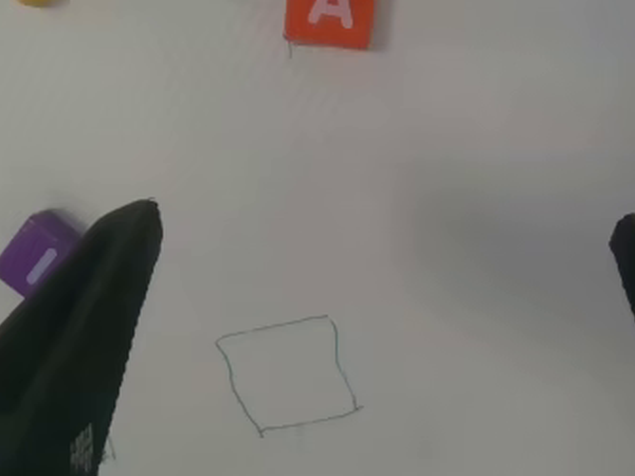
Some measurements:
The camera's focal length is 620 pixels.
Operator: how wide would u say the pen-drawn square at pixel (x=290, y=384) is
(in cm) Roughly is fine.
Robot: 5cm
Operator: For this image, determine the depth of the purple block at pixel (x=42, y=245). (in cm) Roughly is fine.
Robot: 23cm
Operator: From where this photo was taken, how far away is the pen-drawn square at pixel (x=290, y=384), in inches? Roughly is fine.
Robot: 10in
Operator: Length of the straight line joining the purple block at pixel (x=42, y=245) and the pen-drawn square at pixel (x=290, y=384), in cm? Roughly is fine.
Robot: 11cm
